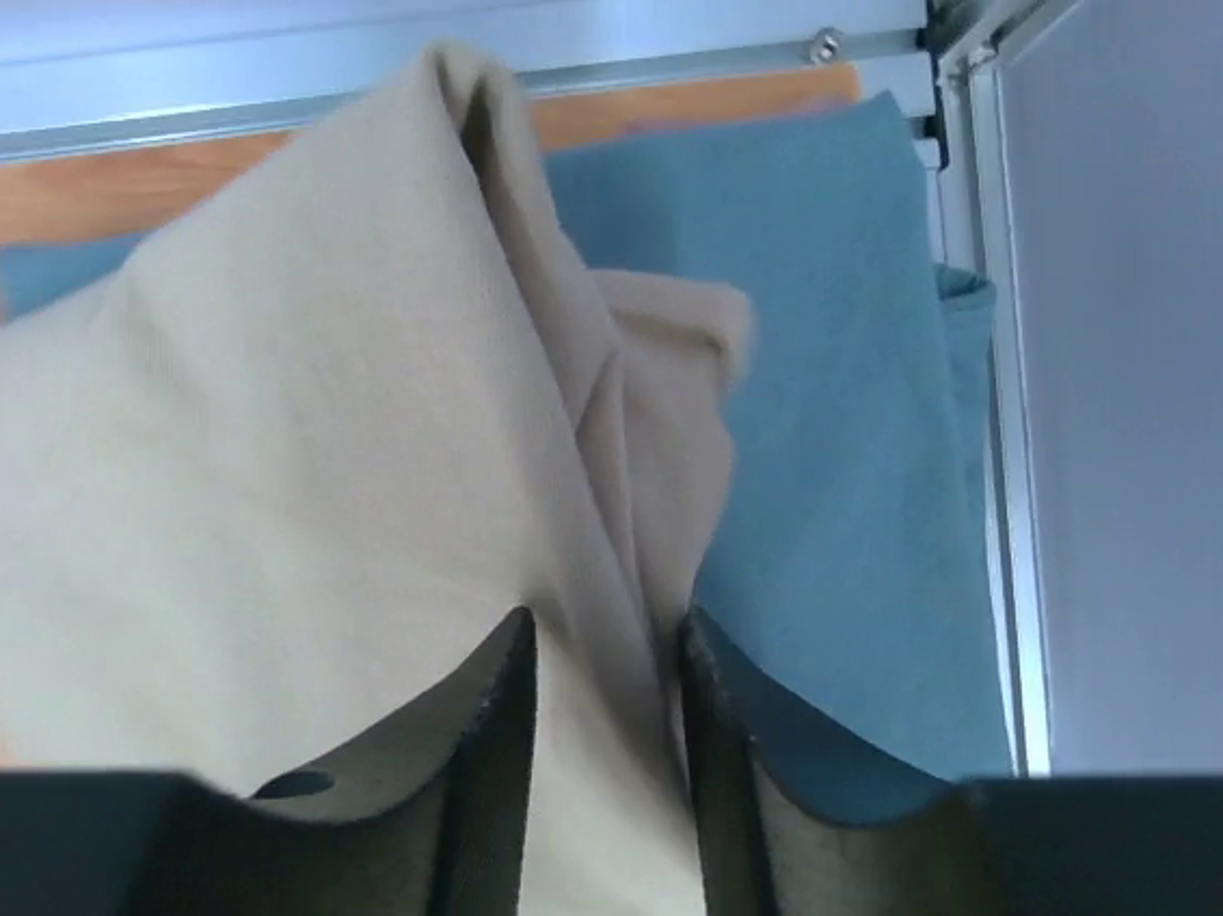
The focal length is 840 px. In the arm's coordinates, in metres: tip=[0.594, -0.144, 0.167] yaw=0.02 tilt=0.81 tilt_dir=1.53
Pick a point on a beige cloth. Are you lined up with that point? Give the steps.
Beige cloth: at (353, 420)
Going straight down, the gripper lands at: (608, 629)
Offset right in the image: about -0.052 m
Offset up in the image: about 0.038 m
Image right, in the arm's axes = (cos(yaw), sin(yaw)) = (cos(0.02), sin(0.02)) = (1.000, 0.020)
Image up, in the arm's axes = (-sin(yaw), cos(yaw)) = (-0.020, 1.000)
Move = offset right * image right + offset up * image up = -0.052 * (1.000, 0.020) + 0.038 * (-0.020, 1.000) = (-0.053, 0.037) m
New position = tip + move = (0.594, -0.144) + (-0.053, 0.037) = (0.541, -0.107) m
Distance to move = sqrt((-0.053)^2 + 0.037^2) = 0.065 m
Lined up (within 0.02 m)? 0.065 >= 0.02, so no
